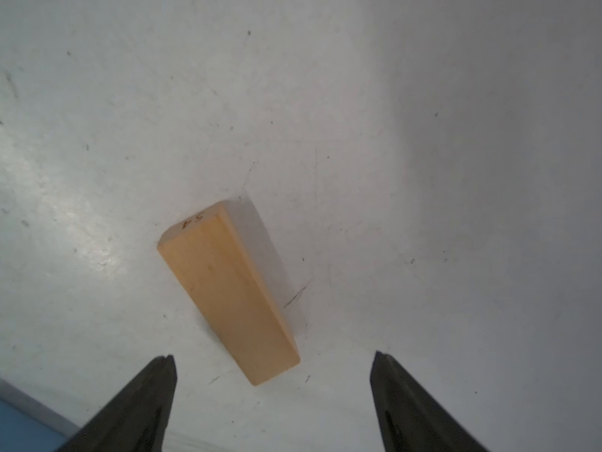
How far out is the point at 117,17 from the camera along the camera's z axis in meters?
0.068

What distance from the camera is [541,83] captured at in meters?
0.118

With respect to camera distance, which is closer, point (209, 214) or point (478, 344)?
point (209, 214)

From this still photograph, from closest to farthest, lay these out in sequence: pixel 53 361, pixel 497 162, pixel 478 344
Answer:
1. pixel 53 361
2. pixel 497 162
3. pixel 478 344

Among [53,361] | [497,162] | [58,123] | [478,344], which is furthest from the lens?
[478,344]

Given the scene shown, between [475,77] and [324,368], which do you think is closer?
[475,77]

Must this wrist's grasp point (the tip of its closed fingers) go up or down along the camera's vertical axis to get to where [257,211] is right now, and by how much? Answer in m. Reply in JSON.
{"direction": "up", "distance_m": 0.056}

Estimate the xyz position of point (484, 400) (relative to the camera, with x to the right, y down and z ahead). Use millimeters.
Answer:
(130, 117, 196)

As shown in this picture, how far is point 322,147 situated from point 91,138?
0.260ft

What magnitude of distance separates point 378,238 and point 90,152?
11.7 centimetres

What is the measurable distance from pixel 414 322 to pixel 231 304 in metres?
0.105

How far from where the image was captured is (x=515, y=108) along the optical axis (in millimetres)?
119

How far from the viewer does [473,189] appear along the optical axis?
0.417 feet

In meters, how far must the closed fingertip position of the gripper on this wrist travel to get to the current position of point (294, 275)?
0.037

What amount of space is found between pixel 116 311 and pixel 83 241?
0.031 metres

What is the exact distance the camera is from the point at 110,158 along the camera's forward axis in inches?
3.09

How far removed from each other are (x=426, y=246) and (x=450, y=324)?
2.20 inches

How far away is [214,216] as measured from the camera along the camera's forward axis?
82mm

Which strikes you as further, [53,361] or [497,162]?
[497,162]

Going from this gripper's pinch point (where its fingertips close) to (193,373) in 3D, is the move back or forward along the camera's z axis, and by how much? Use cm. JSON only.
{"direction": "forward", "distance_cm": 2.4}

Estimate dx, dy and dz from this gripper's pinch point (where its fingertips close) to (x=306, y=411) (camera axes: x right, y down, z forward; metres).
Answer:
(0.012, 0.051, 0.055)

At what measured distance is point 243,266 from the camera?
9.2 centimetres

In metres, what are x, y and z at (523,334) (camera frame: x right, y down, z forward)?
(0.142, 0.065, 0.180)

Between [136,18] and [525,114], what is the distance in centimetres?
15.4

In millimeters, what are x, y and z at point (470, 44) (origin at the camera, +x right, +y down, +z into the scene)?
(63, -64, 103)

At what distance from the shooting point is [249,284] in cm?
9.6

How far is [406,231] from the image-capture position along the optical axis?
124 millimetres
